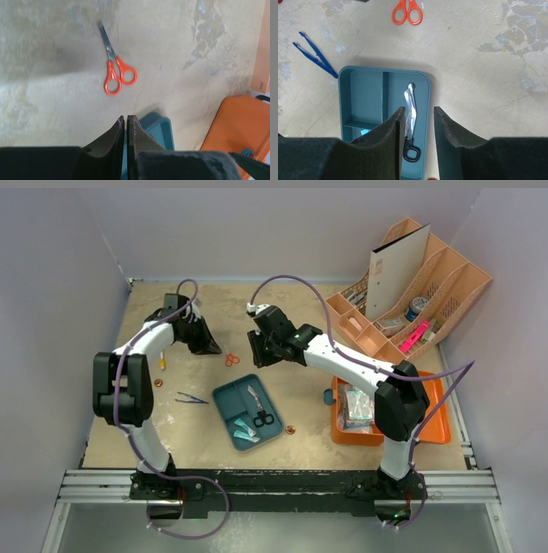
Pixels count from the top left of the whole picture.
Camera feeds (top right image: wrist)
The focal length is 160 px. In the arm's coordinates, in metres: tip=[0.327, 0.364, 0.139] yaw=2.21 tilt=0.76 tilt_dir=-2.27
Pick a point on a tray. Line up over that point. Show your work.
Tray: at (364, 86)
Where the gripper would land: (436, 90)
Gap right in the picture ~ -0.130 m
Gap up in the picture ~ 0.003 m
Picture right, in the arm's axes = (cos(yaw), sin(yaw)) = (cos(2.21), sin(2.21)) = (-0.597, 0.803)
Picture up, in the arm's axes = (-sin(yaw), cos(yaw)) = (-0.803, -0.597)
Move = gap right * picture right + gap up * picture up = -0.130 * (-0.597, 0.803) + 0.003 * (-0.803, -0.597) = (0.075, -0.106) m
Goal = tip + move = (0.327, 0.364) + (0.075, -0.106) = (0.402, 0.258) m
Length of the move = sqrt(0.075**2 + (-0.106)**2) = 0.130 m
Lined up before the move (within 0.02 m)? 0.130 >= 0.02, so no
